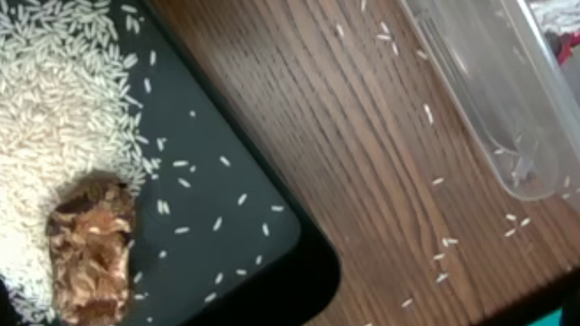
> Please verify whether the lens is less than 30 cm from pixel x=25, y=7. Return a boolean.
True
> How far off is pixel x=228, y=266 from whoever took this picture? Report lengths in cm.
29.1 cm.
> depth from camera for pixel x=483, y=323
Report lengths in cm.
34.0 cm.
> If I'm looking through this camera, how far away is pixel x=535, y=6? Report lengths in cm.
22.8 cm.
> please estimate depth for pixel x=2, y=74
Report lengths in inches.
9.2 in.
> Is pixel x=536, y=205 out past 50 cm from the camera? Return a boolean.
False
